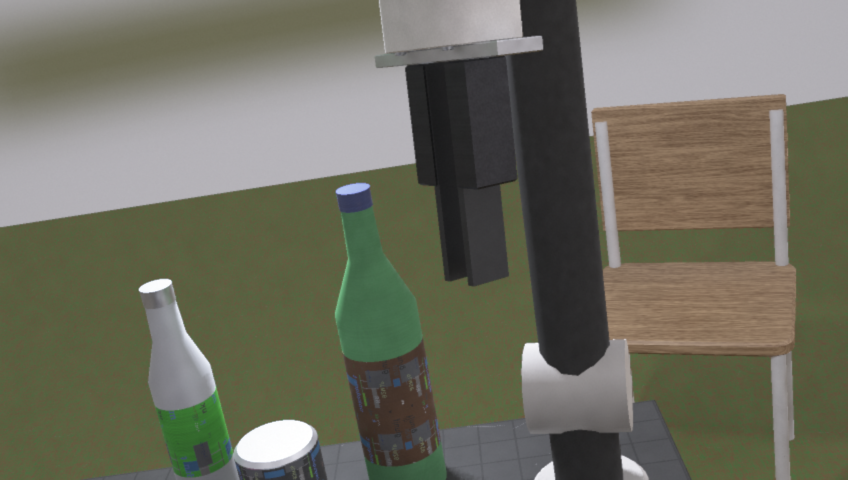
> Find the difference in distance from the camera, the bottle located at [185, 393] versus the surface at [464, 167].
498 millimetres
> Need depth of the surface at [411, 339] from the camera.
864 millimetres
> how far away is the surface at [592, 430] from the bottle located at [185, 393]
382 millimetres
